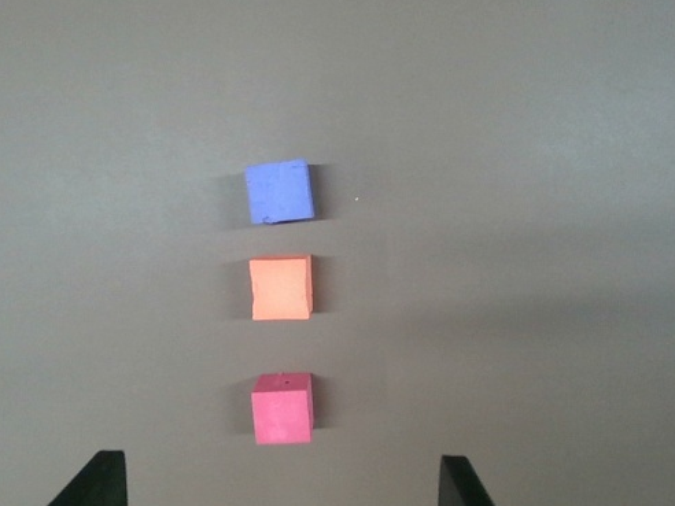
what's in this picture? a blue, an orange and a pink cube sit in a column on a plain grey surface, with the tips of two dark gripper fingers at the bottom edge.
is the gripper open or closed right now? it's open, with its two fingers spread wide apart.
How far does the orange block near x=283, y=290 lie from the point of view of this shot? about 21.5 in
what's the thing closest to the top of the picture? it's a blue cube.
